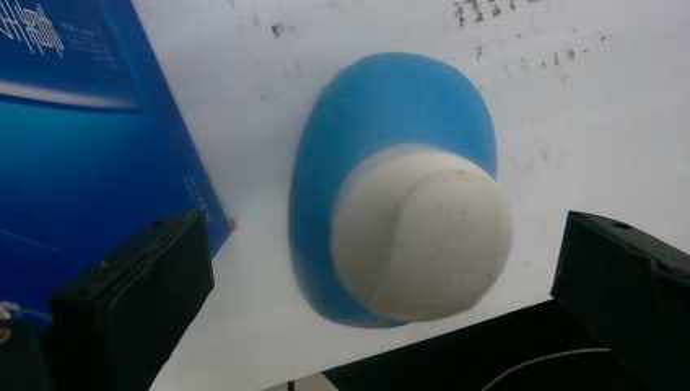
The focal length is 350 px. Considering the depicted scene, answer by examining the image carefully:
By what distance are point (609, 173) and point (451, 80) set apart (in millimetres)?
143

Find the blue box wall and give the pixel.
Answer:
[80, 139]

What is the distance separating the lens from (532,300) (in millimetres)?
289

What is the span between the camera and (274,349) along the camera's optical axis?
28.7cm

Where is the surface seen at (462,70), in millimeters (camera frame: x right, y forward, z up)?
(79, 236, 84)

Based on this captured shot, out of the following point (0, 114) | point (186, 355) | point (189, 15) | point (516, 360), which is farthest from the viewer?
point (516, 360)

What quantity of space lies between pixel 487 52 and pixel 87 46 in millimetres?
224

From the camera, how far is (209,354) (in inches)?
11.20

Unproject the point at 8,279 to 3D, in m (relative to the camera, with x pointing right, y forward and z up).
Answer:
(-0.088, 0.092, -0.022)

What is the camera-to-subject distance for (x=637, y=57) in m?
0.239

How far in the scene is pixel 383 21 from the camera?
0.225 m

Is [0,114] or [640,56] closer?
[0,114]

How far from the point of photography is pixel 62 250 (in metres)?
0.110

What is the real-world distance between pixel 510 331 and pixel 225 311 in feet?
1.154

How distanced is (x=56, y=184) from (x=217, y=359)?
0.219 m

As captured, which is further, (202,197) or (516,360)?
(516,360)

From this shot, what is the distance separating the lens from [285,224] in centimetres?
25.8

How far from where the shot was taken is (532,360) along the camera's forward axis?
0.434m
